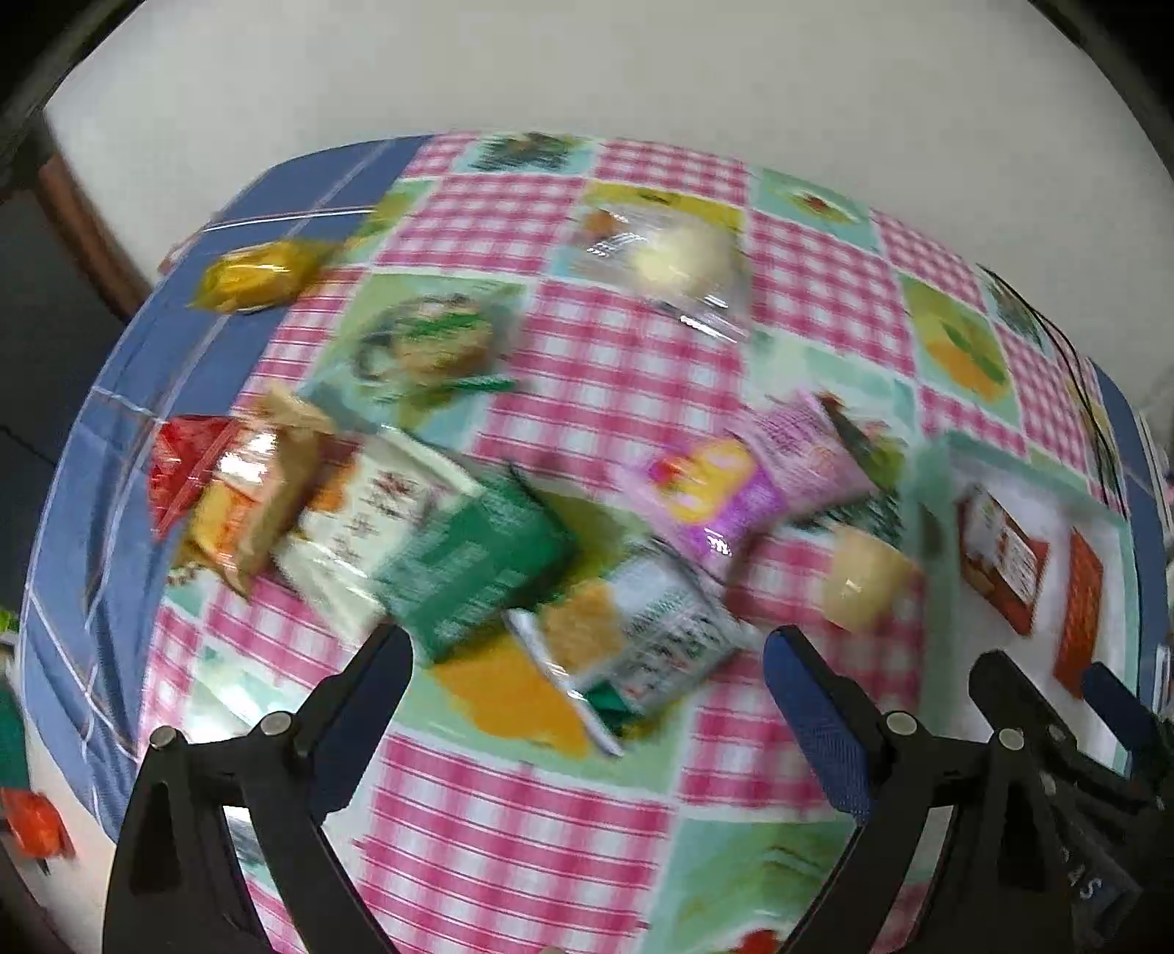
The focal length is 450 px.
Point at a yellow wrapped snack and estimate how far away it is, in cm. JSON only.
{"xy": [253, 275], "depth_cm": 21.8}
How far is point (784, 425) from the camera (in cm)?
17.5
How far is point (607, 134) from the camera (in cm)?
31.1
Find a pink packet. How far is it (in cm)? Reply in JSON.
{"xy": [742, 478], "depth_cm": 16.2}
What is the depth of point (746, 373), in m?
0.224
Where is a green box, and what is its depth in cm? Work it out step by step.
Pixel: (469, 565)
Endpoints: (429, 520), (511, 607)
Apparent size = √((511 - 429)² + (607 - 520)²) = 120 px
Actual size ≈ 4.6 cm
Distance from the camera = focal length × actual size / apparent size = 450 × 4.6 / 120 = 17.2 cm
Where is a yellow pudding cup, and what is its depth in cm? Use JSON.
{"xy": [863, 579], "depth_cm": 15.7}
